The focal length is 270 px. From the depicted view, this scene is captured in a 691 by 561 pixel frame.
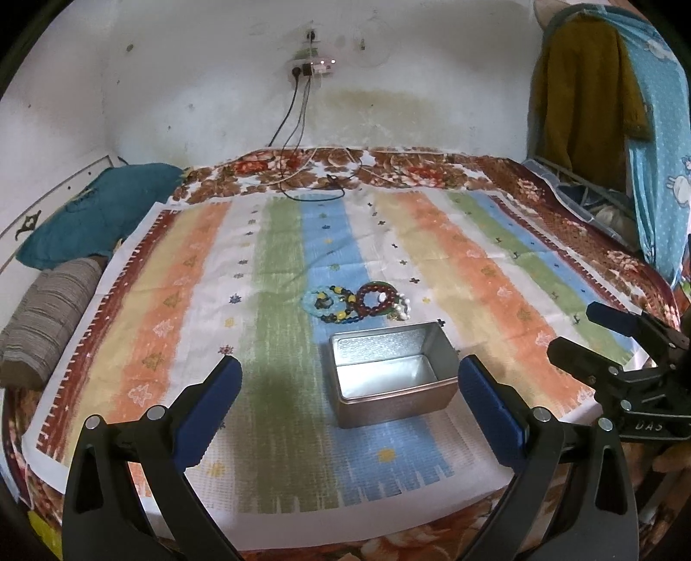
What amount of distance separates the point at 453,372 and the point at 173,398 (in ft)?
1.18

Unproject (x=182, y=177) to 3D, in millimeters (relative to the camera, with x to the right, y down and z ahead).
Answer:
(-668, -426, 838)

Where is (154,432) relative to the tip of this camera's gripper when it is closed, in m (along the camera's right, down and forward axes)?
(-0.058, 0.009, -0.077)

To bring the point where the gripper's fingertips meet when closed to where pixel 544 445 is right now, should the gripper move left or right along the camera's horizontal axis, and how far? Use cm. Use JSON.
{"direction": "right", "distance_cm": 5.4}

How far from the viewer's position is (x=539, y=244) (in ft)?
2.16

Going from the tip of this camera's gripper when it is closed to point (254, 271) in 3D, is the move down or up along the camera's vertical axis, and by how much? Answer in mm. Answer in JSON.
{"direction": "up", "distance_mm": 60}

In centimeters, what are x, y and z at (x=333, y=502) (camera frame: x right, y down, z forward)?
(-1.6, 21.5, 19.7)

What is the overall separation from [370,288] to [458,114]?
104.9 centimetres

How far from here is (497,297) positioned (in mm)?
465

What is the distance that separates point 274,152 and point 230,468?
107.4cm

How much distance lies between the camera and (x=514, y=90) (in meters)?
0.89

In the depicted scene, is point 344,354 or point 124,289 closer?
point 344,354

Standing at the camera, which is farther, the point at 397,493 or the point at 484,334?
the point at 484,334

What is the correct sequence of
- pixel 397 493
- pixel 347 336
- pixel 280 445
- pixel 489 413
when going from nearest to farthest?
pixel 489 413 → pixel 397 493 → pixel 280 445 → pixel 347 336

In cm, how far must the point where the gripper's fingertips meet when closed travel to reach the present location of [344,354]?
20.6

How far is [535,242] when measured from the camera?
666 mm

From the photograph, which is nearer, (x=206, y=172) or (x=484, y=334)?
(x=484, y=334)

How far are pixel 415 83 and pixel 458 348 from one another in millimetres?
1082

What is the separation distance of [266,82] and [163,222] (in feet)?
2.17

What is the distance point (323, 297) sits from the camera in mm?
451

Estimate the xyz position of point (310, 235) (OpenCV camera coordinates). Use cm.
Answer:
(-9.2, -11.5, 60.8)

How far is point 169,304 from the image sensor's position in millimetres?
409

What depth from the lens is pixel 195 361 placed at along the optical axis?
0.32 m

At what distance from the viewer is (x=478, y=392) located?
0.09m

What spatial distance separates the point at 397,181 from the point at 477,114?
24.62 inches

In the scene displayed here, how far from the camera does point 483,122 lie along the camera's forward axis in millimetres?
1005

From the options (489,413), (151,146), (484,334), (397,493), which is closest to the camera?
(489,413)
